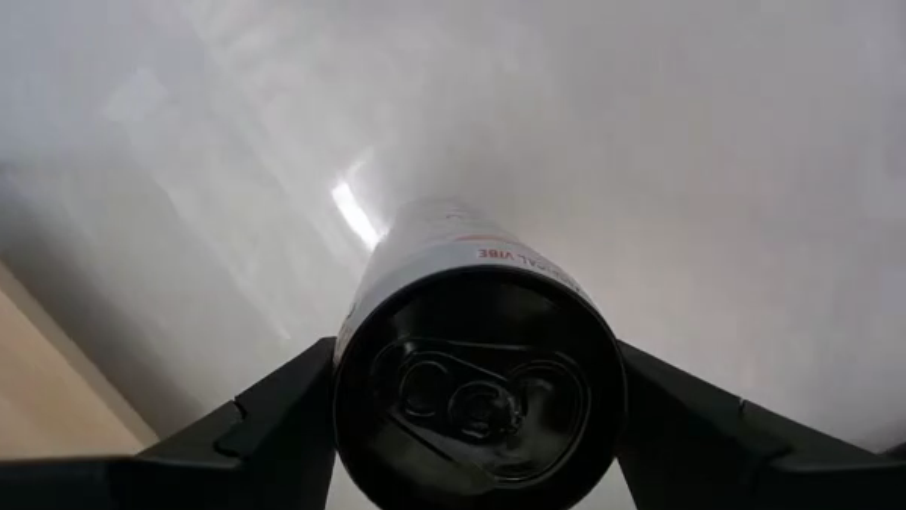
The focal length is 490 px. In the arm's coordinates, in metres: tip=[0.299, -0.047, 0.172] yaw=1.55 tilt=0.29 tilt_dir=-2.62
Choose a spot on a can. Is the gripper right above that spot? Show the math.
Can: pixel (480, 400)
Going straight down, the gripper lands at: (471, 362)
Gap right in the picture ≈ 0.004 m
Gap up in the picture ≈ 0.000 m
Picture right, in the arm's axes = (cos(yaw), sin(yaw)) = (cos(1.55), sin(1.55)) = (0.021, 1.000)
Picture up, in the arm's axes = (-sin(yaw), cos(yaw)) = (-1.000, 0.021)
Move = gap right × picture right + gap up × picture up = 0.004 × (0.021, 1.000) + 0.000 × (-1.000, 0.021) = (0.000, 0.004) m
Target = tip + move = (0.299, -0.047) + (0.000, 0.004) = (0.299, -0.043) m
Length of the move = √(0.000² + 0.004²) = 0.004 m
Lined up (within 0.02 m)? 0.004 < 0.02, so yes
